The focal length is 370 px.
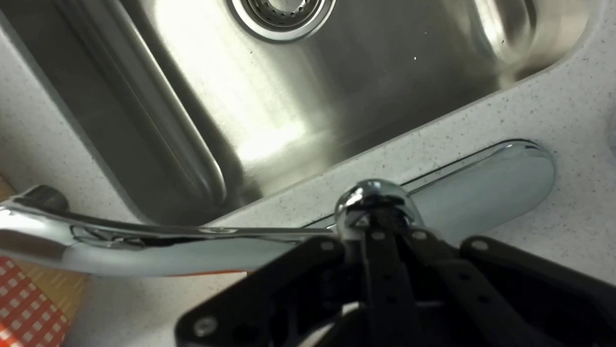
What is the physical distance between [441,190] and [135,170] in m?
0.269

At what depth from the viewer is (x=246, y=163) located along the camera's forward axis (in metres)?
0.434

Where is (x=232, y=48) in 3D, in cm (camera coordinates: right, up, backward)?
(-8.4, 13.9, -40.7)

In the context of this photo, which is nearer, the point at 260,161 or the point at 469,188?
the point at 469,188

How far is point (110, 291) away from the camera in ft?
1.083

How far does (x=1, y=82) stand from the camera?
0.896 feet

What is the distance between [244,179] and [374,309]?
0.357 meters

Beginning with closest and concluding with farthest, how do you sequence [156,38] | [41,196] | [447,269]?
[447,269], [41,196], [156,38]

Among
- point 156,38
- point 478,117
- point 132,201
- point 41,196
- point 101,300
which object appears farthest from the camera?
point 156,38

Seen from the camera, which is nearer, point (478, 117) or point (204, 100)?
point (478, 117)

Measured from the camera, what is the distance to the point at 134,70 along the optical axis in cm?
38.6

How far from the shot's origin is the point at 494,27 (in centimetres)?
36.8

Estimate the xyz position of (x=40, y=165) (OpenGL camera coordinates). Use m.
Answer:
(-0.214, 0.007, -0.293)

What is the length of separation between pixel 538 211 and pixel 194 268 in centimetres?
26.4

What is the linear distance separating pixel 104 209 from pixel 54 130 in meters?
0.072

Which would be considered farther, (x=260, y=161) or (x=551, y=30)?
(x=260, y=161)

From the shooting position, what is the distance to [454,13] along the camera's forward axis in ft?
1.251

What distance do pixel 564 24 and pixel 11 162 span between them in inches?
17.75

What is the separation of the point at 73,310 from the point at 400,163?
27.4cm

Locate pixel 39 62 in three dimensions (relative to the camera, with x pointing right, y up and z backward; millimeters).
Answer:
(-205, 85, -281)

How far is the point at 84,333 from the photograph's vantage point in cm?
34.6

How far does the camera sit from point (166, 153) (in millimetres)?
399

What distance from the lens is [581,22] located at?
0.259 metres
